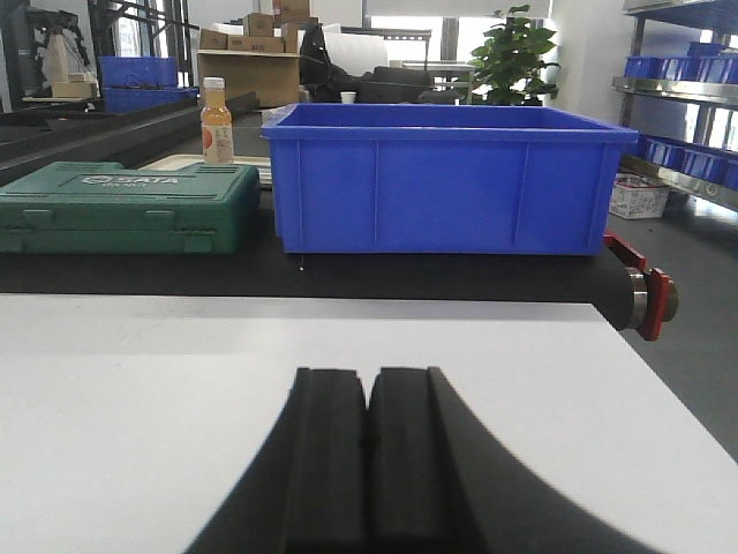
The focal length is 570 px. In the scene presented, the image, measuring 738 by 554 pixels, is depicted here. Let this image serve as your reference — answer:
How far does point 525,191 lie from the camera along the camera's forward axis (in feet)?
2.42

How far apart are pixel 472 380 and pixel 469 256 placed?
10.18 inches

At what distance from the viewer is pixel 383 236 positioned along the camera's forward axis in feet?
2.49

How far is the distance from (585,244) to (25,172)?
2.775 feet

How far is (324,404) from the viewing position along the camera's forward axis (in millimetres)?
102

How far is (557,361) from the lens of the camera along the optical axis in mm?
595

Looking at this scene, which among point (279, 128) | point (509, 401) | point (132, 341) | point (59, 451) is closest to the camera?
point (59, 451)

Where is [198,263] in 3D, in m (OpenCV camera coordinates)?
(-0.226, 0.005, 0.762)

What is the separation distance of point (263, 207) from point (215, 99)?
33.2 centimetres

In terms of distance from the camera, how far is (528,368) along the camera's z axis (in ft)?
1.91

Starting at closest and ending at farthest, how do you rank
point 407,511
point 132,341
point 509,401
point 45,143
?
point 407,511 < point 509,401 < point 132,341 < point 45,143

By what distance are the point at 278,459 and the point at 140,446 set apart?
42.3 cm

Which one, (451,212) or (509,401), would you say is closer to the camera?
(509,401)

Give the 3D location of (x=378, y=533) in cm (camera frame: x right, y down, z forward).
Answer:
(0.1, 3.7, 7.8)

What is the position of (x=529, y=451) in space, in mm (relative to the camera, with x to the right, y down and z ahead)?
(129, 154, 461)

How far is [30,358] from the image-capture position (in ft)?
1.92

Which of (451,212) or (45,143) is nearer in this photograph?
(451,212)

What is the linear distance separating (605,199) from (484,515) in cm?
74.1

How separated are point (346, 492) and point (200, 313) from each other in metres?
0.64

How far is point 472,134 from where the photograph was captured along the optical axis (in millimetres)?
702

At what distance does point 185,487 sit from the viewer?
1.370 feet

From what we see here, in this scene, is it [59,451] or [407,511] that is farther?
[59,451]

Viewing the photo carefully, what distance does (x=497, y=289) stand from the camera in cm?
73.9
